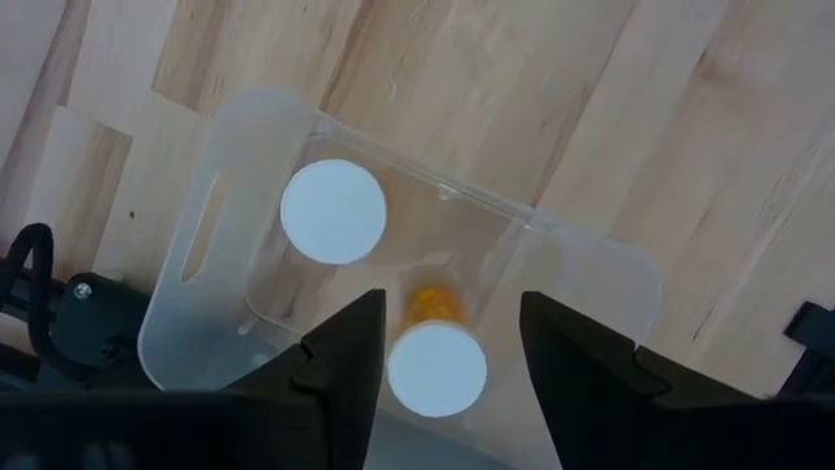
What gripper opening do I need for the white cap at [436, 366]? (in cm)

4.2 cm

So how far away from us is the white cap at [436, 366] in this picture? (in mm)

180 mm

